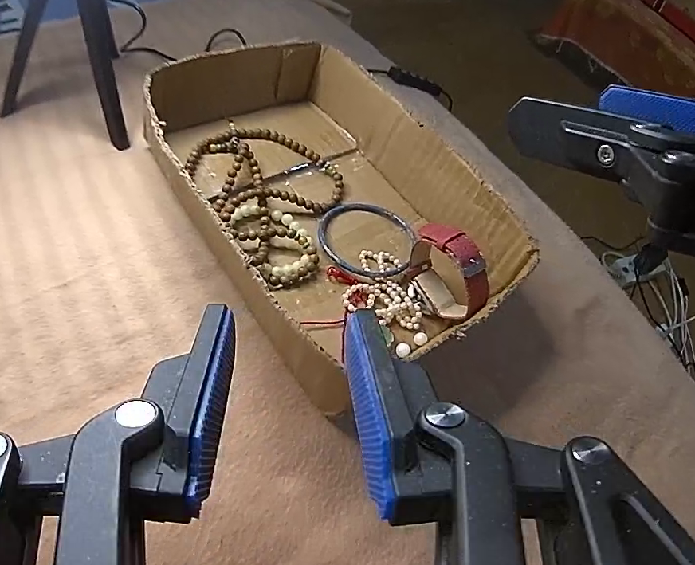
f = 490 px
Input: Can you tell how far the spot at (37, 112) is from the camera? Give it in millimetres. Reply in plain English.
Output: The spot at (37, 112) sits 338 mm from the camera.
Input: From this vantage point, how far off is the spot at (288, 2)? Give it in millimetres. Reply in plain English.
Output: Seen from the camera, the spot at (288, 2) lies at a depth of 552 mm.
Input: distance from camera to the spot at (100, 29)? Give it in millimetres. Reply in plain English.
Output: The estimated depth of the spot at (100, 29) from the camera is 291 mm.
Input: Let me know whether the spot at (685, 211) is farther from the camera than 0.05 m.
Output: yes
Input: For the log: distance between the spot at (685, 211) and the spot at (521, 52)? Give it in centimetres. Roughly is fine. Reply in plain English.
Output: From the spot at (685, 211) to the spot at (521, 52) it is 164 cm.
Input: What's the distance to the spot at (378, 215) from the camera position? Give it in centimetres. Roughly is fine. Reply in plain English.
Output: The range from the camera to the spot at (378, 215) is 37 cm.
